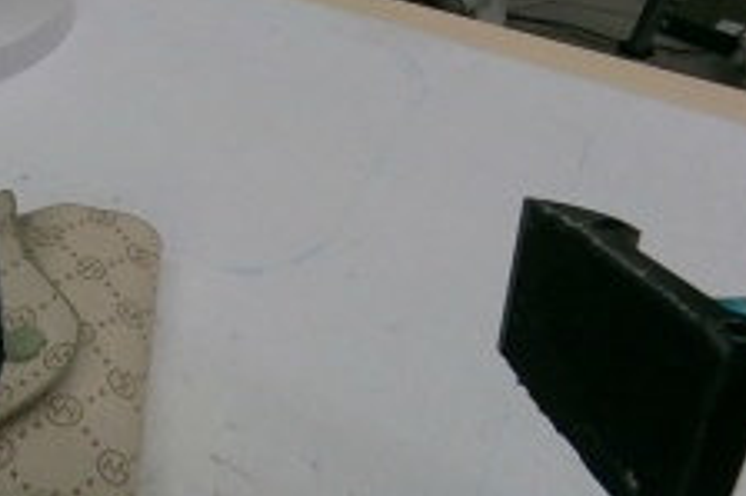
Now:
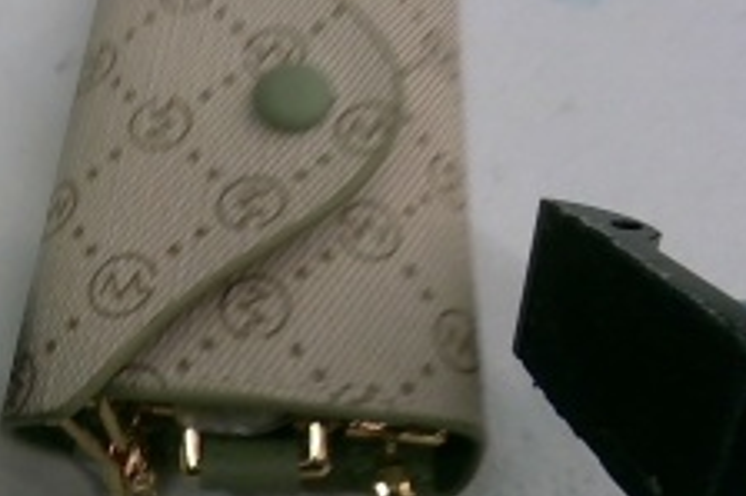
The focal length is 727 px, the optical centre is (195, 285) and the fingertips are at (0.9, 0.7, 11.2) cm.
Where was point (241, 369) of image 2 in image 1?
out of view
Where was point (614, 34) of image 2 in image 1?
[267, 292]
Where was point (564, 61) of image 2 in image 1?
[235, 309]
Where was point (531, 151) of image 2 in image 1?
[209, 364]
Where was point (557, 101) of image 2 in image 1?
[228, 333]
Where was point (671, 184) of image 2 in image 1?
[291, 378]
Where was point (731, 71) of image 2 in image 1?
[336, 309]
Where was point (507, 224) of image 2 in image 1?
[189, 408]
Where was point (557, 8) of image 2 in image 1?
[234, 278]
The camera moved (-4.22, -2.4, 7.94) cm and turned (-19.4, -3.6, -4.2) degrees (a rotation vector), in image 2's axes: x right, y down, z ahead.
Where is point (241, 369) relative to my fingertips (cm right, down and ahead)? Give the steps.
Match in image 1: out of view, so can't triangulate
Depth ≈ 8.5 cm
Right of the camera = (x - centre x) * depth / focal length = (241 - 195) * 8.5 / 727 = 0.5 cm
Down from the camera = (y - centre y) * depth / focal length = (369 - 285) * 8.5 / 727 = 1.0 cm
Offset = (right, down, depth) - fingertips = (0.5, 1.0, 8.5) - (0.9, 0.7, 11.2) = (-0.4, 0.3, -2.7) cm
Would the fingertips close on that exact spot? maybe
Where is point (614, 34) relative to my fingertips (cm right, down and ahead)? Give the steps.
Match in image 1: (267, 292)
Lens distortion: small
Corrected for the turn = (267, 292) rotated by (19.4, 3.6, 4.2) degrees = (328, 43)
Shift in x = 328 - 614 = -286 px
Pixels from centre = 328 - 195 = 133 px
Depth = (focal length * move right - pixels from centre * move ahead) / shift = (727 * (-4.22) - 133 * 7.94) / (-286) = (-3067.94 - 1056.02) / (-286) = -4123.96 / (-286) = 14.4 cm
Right of the camera = (x - centre x) * depth / focal length = (614 - 195) * 14.4 / 727 = 8.3 cm
Down from the camera = (y - centre y) * depth / focal length = (34 - 285) * 14.4 / 727 = -5.0 cm
Offset = (right, down, depth) - fingertips = (8.3, -5.0, 14.4) - (0.9, 0.7, 11.2) = (7.4, -5.7, 3.2) cm
Would the fingertips close on that exact spot? no
